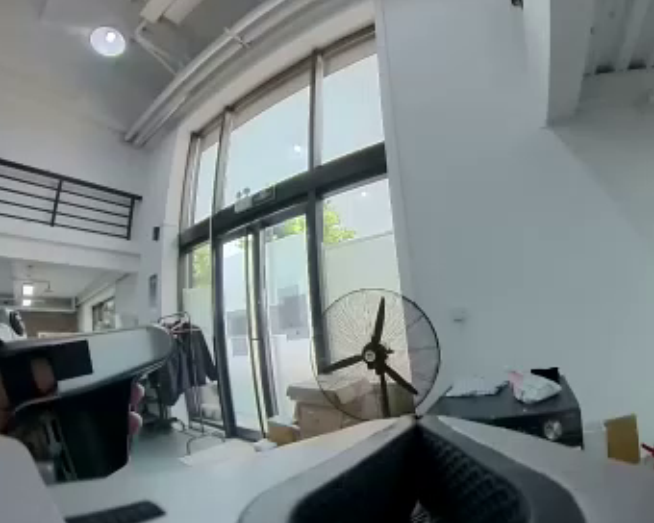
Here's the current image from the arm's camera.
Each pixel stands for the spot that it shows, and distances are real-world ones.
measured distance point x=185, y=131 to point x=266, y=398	4.94 m.
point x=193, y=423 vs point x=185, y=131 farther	Point x=185, y=131.
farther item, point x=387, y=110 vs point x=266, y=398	Point x=266, y=398.
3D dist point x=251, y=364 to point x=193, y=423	2.09 m.
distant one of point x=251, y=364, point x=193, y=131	Point x=193, y=131.
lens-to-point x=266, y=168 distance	3.95 m.
